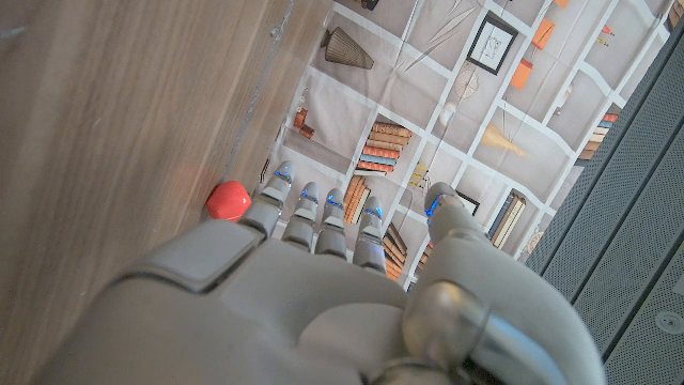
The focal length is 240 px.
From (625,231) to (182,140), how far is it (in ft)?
5.726

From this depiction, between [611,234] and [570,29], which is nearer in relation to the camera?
[570,29]

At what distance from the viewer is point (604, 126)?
69.4 centimetres

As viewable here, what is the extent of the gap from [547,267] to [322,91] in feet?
5.030

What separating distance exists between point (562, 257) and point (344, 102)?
1466 mm

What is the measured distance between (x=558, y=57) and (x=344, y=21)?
575mm

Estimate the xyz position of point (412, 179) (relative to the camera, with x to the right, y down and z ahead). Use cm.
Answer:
(18.7, -5.8, 67.8)

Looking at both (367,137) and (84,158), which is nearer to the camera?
(84,158)

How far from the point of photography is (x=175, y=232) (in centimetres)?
29.2

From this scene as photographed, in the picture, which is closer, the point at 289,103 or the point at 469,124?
the point at 289,103

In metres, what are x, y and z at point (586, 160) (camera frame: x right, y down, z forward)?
(0.722, -0.111, 0.715)

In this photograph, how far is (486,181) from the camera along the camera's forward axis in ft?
2.299

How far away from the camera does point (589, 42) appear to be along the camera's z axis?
63.2cm

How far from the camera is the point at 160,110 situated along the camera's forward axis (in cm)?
18.0

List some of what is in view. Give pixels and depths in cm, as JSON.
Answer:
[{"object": "red cap", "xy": [228, 200], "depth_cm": 34.3}]

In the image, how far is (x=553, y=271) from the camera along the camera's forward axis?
1.311 meters

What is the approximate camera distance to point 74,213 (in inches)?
5.77

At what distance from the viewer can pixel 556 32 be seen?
0.620 metres
